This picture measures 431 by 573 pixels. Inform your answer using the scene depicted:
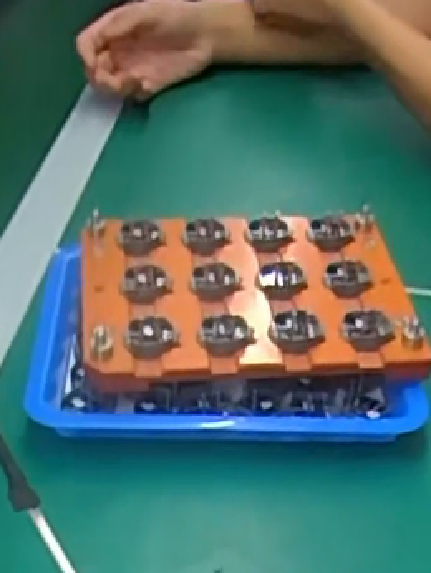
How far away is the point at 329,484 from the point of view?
49.8cm

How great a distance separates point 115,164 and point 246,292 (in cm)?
28.9

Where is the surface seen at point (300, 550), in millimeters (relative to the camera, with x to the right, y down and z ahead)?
(43, 132, 462)

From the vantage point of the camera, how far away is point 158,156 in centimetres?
83.0

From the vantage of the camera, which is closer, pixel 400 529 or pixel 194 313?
pixel 400 529

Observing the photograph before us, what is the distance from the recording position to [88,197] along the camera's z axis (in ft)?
2.573

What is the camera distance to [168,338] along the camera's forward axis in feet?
1.680

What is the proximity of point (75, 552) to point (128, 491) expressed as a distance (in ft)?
0.169

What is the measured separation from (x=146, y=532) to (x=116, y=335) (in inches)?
4.20

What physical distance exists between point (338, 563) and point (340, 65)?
1.885 ft

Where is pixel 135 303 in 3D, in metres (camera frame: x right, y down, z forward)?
(-0.045, 0.010, 0.538)

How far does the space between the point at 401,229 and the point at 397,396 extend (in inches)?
15.13

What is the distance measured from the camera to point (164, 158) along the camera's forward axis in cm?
83.1

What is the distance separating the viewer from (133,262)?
1.872 feet

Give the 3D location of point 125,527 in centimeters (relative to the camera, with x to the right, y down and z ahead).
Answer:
(-4.4, 11.8, 45.6)

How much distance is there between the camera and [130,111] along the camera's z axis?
831 millimetres

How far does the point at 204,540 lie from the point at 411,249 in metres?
0.506

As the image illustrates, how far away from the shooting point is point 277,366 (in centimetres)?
50.3

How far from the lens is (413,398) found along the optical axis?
51.1 centimetres

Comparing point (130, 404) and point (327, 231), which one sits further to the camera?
point (327, 231)

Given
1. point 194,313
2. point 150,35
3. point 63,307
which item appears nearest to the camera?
point 194,313

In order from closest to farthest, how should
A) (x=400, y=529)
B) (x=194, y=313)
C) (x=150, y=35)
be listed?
1. (x=400, y=529)
2. (x=194, y=313)
3. (x=150, y=35)

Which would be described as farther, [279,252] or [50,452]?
[279,252]
